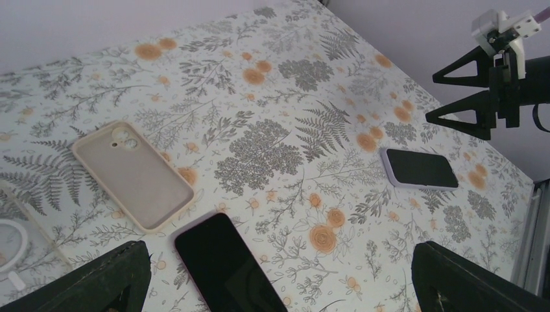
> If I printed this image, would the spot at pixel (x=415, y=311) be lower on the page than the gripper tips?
yes
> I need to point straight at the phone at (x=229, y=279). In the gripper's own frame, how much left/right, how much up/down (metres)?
left 0.056 m / down 0.186 m
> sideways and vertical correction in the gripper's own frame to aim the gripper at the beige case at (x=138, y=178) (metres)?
left 0.176 m / down 0.101 m
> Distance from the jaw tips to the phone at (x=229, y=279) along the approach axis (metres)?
around 0.153 m
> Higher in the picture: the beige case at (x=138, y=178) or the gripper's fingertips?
the beige case at (x=138, y=178)
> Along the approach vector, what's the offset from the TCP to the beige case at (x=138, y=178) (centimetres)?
around 22.8 cm
